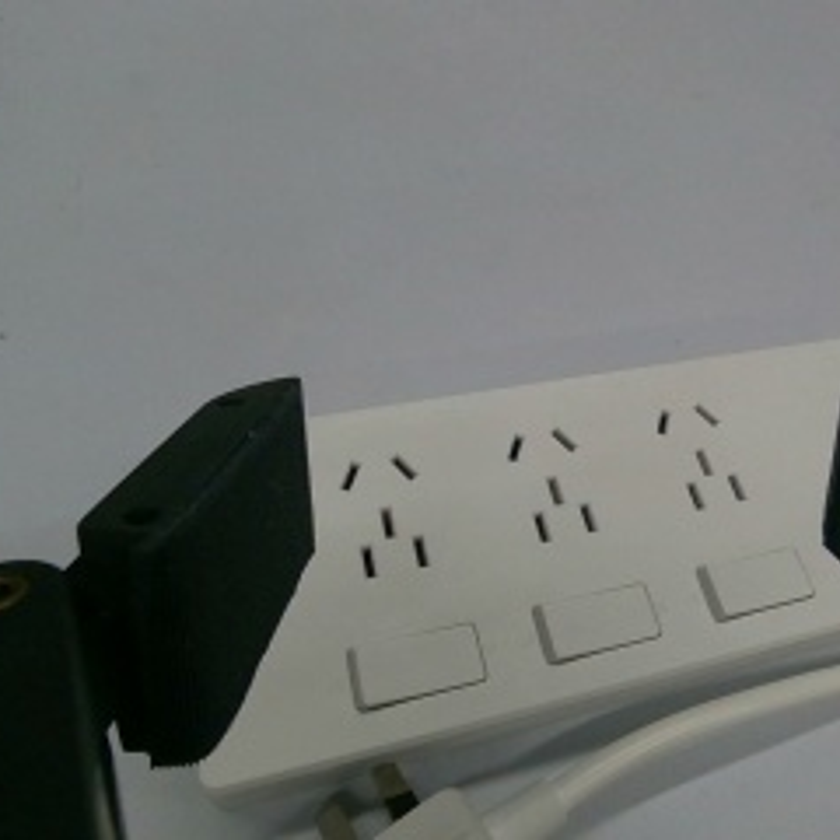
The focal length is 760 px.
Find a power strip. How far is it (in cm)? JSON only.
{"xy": [575, 568], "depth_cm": 19.1}
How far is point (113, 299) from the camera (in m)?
0.241
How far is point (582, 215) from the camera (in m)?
0.290
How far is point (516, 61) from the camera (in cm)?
33.1
